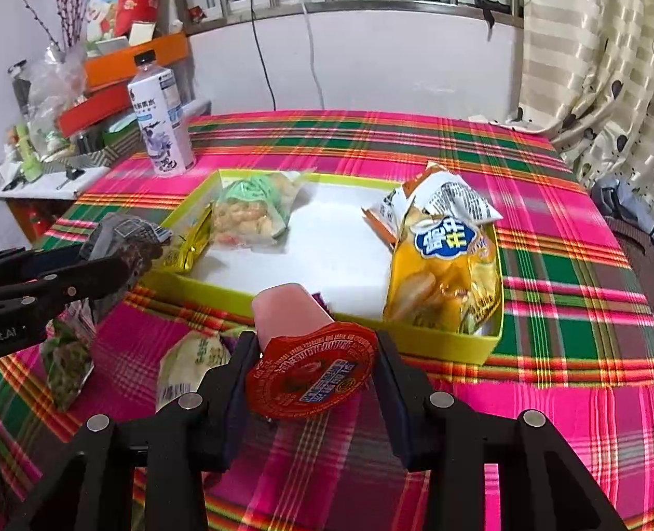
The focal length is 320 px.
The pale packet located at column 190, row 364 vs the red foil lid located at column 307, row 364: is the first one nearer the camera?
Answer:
No
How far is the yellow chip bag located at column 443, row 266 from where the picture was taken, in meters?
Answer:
0.161 m
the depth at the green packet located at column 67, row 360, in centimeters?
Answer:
16.3 cm
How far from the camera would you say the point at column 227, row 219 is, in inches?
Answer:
10.0 in
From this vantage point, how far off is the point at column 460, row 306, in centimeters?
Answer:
17.7 cm
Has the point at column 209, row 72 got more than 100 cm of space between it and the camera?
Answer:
No
